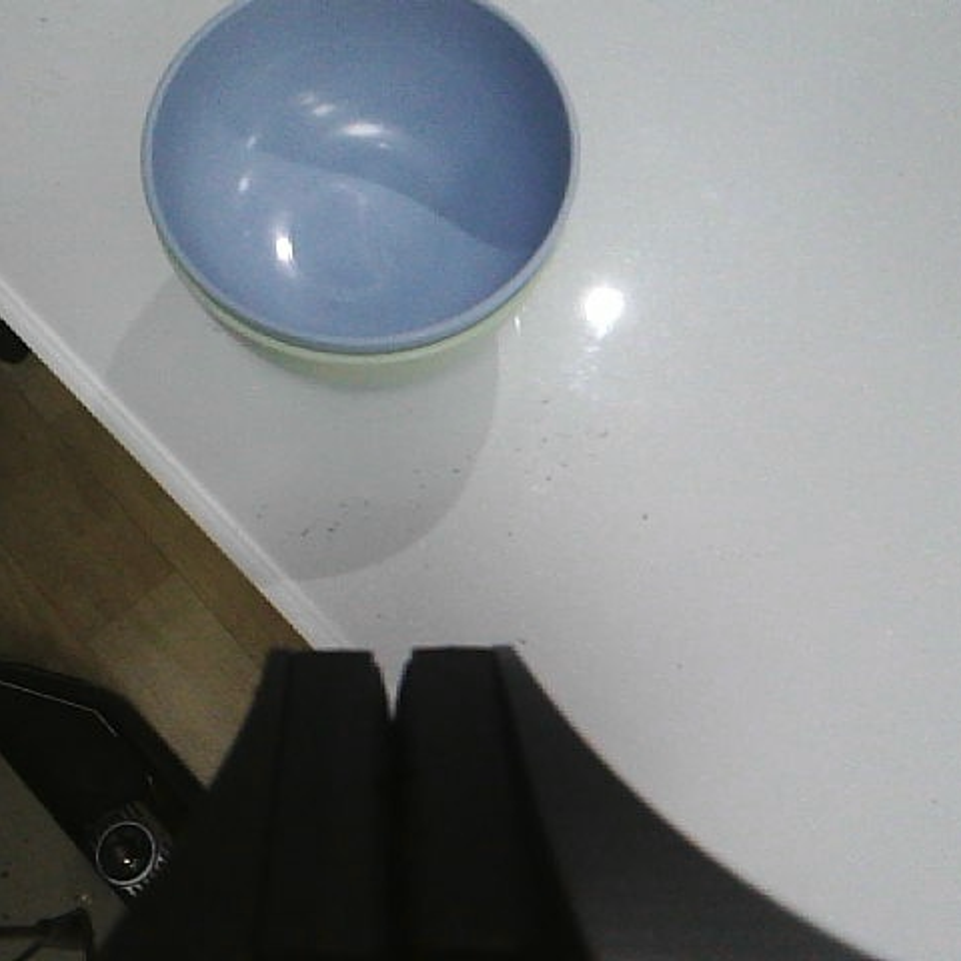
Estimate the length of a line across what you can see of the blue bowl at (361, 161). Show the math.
True size: about 13.0 cm
Edges: (145, 177), (571, 177)
Size in pixels = 571 - 145 = 426 px
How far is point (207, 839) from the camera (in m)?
0.079
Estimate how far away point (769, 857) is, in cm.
29.6
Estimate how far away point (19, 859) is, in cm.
78.2
